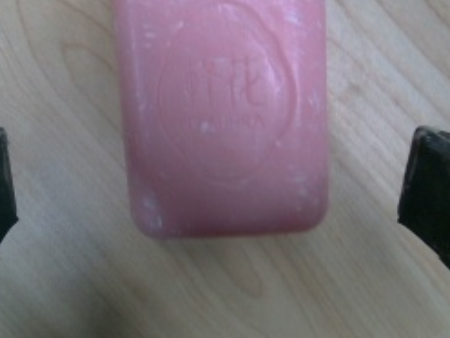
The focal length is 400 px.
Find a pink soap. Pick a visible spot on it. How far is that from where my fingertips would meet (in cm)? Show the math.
Where the fingertips would meet: at (215, 151), depth ≈ 11.2 cm
Pink soap: at (218, 84), depth ≈ 9.2 cm
Forward = object depth − fingertip depth = 9.2 − 11.2 = -2.0 cm
Right of the fingertips ≈ -0.1 cm
Down from the fingertips ≈ -1.7 cm
Total distance = √(forward² + right² + down²) = √((-2.0)² + (-0.1)² + (-1.7)²) = 2.6 cm
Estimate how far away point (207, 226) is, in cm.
9.8
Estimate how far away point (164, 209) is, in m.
0.097
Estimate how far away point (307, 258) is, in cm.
12.9
